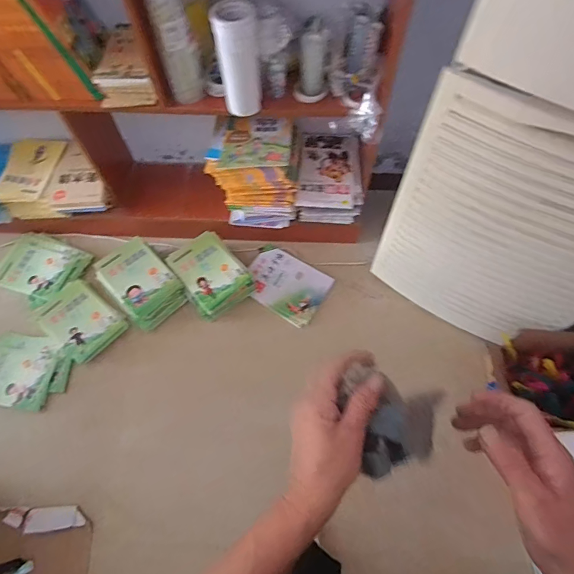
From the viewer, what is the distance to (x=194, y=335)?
4.864 ft

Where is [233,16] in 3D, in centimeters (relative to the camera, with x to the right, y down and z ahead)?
(-12.3, -62.2, 91.6)

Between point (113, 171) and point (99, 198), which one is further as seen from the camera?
point (113, 171)

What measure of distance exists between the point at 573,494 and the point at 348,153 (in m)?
1.351

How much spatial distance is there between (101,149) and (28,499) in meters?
1.263

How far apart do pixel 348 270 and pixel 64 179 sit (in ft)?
3.670

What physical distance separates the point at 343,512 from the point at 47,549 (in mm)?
889

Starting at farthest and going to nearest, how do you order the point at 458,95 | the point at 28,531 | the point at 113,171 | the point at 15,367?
the point at 113,171 → the point at 15,367 → the point at 28,531 → the point at 458,95

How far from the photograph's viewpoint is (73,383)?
1370 millimetres

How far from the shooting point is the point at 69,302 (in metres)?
1.469

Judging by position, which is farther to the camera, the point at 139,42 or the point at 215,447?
the point at 215,447

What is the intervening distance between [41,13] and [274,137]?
0.658 metres

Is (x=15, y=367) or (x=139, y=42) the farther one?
(x=15, y=367)

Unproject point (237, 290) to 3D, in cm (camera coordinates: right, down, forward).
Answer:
(-18.0, 1.2, 144.8)

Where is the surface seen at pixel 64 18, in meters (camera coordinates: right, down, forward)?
(-0.561, -0.680, 1.007)

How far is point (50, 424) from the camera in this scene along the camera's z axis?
1.309m

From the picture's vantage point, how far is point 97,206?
4.845 feet

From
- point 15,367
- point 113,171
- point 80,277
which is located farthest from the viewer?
point 113,171

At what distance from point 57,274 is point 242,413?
893 mm

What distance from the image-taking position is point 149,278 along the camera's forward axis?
1.451 m

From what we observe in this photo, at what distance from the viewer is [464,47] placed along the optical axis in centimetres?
77.5

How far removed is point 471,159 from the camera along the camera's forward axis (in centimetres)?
91.8

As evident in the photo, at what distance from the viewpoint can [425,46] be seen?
1.438m
